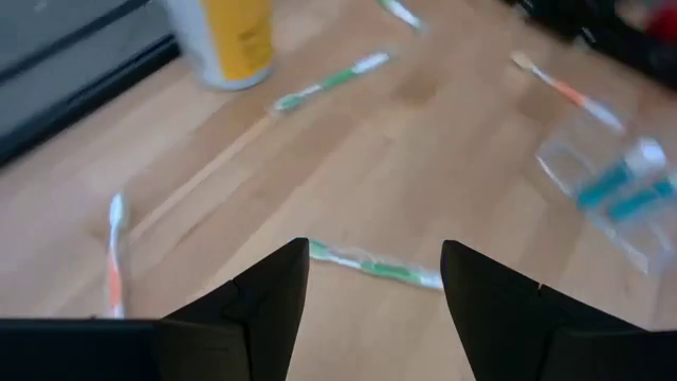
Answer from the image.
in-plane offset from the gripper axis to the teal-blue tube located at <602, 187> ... 28.7 centimetres to the right / 7.0 centimetres down
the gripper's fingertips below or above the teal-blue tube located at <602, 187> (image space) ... below
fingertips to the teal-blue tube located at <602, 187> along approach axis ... 27.1 centimetres
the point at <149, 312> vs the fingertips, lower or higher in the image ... lower
